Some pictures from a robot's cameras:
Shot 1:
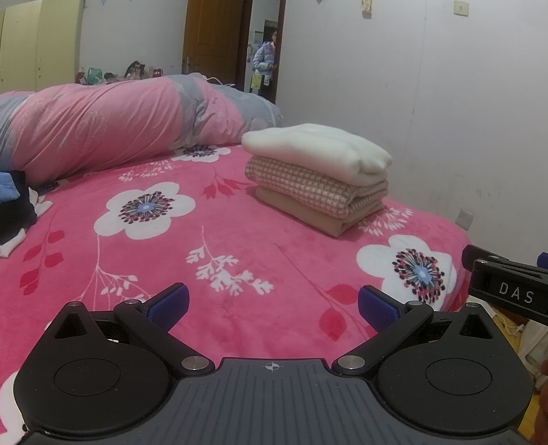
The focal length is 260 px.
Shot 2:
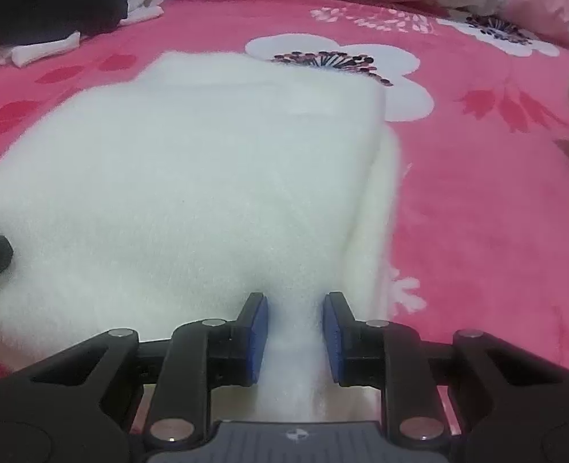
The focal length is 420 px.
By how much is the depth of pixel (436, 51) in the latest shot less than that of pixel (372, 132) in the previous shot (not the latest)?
91.2 cm
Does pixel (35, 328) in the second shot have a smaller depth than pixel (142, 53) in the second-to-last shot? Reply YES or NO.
YES
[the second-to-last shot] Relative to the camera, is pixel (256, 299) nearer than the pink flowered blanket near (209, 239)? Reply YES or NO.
YES
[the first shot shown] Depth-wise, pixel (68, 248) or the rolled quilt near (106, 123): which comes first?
Pixel (68, 248)
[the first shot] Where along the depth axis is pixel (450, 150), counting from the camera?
Approximately 103.5 cm
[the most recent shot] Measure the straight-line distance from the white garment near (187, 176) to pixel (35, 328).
Approximately 8.0 cm
